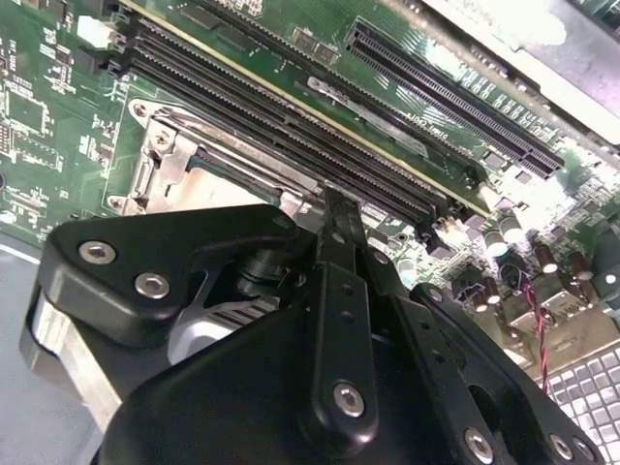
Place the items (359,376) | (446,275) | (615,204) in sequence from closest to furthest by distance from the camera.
(359,376)
(615,204)
(446,275)

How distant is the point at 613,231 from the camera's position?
0.16 m

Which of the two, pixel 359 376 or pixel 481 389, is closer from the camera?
pixel 359 376

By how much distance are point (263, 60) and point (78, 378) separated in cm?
10.6

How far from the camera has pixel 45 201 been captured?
0.648ft

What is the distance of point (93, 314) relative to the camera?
0.219ft

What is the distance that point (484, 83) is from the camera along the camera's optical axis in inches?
5.24

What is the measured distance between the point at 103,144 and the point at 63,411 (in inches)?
5.11

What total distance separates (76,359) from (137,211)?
13.0 cm

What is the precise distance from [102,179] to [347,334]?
157 mm

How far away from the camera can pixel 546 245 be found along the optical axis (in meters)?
0.17

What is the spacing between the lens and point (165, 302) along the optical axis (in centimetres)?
6.8

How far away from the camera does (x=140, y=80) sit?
14.9cm

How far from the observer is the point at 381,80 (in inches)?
5.39

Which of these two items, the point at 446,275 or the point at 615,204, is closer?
the point at 615,204

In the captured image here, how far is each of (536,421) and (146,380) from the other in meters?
0.08

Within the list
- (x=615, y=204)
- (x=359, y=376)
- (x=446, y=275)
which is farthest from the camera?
(x=446, y=275)

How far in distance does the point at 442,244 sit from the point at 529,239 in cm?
4.7

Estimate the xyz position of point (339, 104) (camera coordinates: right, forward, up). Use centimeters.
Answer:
(1.1, 14.0, 4.6)

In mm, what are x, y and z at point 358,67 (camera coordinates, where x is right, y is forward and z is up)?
(18, 135, 58)

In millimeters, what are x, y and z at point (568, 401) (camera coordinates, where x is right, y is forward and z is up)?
(112, 163, -74)

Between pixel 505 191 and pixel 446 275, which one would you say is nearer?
pixel 505 191

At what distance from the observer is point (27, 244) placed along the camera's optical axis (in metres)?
0.22
